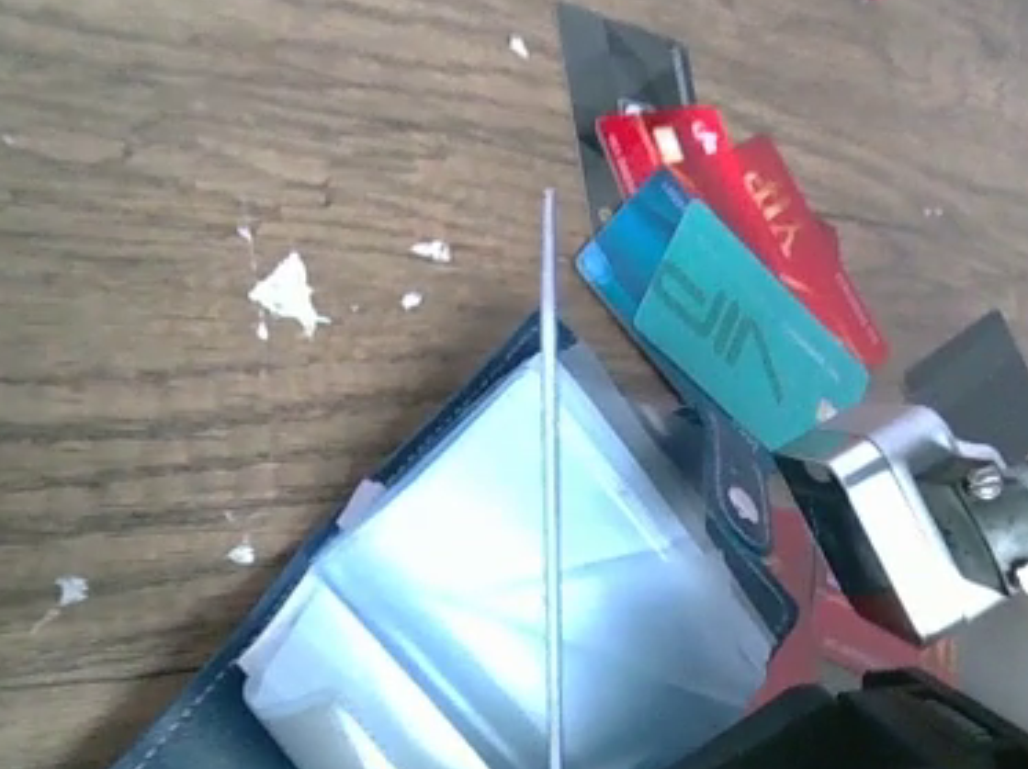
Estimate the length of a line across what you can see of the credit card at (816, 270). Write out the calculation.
Real size ≈ 8.6 cm
Endpoints: (740, 144), (875, 368)
Size in the image = √((875 − 740)² + (368 − 144)²) = 262 px
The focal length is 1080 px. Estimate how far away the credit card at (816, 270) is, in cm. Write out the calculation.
Depth = focal length × real size / size in the image = 1080 × 8.6 / 262 = 35.5 cm
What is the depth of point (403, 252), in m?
0.256
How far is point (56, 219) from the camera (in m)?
0.207
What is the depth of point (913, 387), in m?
0.376
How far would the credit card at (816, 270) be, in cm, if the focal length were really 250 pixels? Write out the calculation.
Depth = focal length × real size / size in the image = 250 × 8.6 / 262 = 8.2 cm
